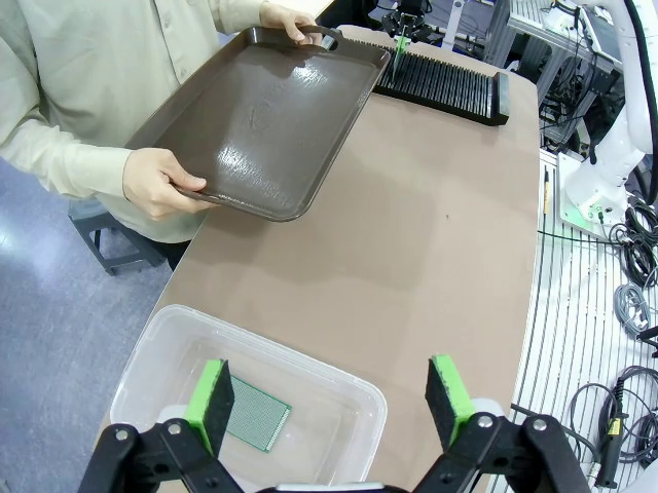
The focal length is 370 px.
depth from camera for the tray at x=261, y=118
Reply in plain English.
In this image, the depth of the tray at x=261, y=118 is roughly 51.3 centimetres.
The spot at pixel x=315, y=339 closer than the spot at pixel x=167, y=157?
no
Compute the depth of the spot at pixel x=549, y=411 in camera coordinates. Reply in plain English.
From the viewpoint of this photo, the spot at pixel x=549, y=411 is 62.2 centimetres away.
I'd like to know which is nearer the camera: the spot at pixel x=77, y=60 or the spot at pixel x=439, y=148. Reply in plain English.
Of the spot at pixel x=77, y=60 and the spot at pixel x=439, y=148, the one in front from the camera's view is the spot at pixel x=77, y=60.
